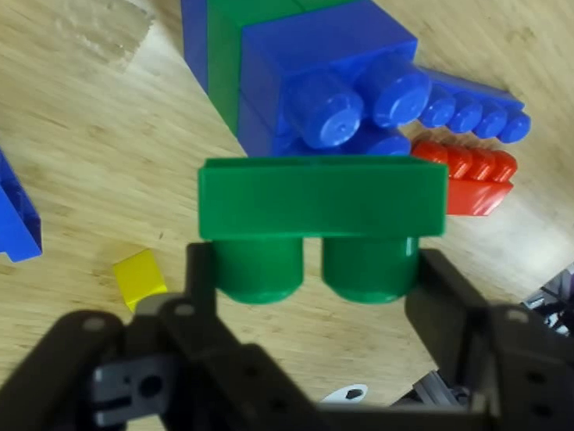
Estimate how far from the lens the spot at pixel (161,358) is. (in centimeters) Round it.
Approx. 11 centimeters.

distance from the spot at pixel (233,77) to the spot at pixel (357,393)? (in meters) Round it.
Approx. 0.67 meters.

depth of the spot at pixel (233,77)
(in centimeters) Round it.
Approx. 26 centimeters.

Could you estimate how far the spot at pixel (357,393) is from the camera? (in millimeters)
Approx. 838 millimeters.

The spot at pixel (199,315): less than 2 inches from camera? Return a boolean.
False

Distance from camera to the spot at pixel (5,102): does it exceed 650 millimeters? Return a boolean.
False

